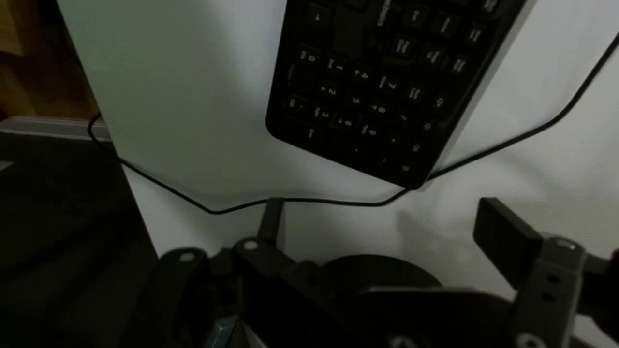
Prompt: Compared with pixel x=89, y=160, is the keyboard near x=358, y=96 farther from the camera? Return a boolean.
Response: false

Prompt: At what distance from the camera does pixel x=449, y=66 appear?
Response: 226 mm

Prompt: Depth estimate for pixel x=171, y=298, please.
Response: 90 mm

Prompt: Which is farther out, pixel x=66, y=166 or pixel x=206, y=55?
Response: pixel x=66, y=166

